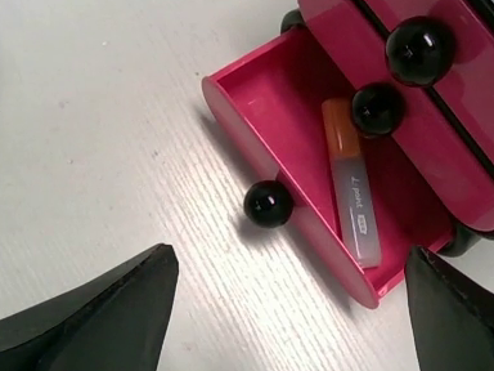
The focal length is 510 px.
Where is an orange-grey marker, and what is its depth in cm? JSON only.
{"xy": [353, 196], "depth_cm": 32.9}
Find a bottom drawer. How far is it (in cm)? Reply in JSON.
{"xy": [274, 117], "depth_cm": 35.0}
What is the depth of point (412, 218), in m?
0.343
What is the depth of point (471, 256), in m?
0.365
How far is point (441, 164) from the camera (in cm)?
27.4
